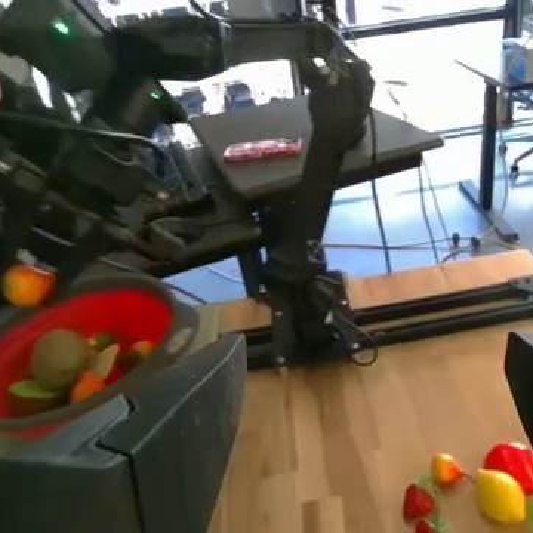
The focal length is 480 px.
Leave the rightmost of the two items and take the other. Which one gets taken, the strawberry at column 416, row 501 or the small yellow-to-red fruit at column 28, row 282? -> The small yellow-to-red fruit
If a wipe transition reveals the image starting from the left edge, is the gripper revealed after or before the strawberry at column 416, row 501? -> Before
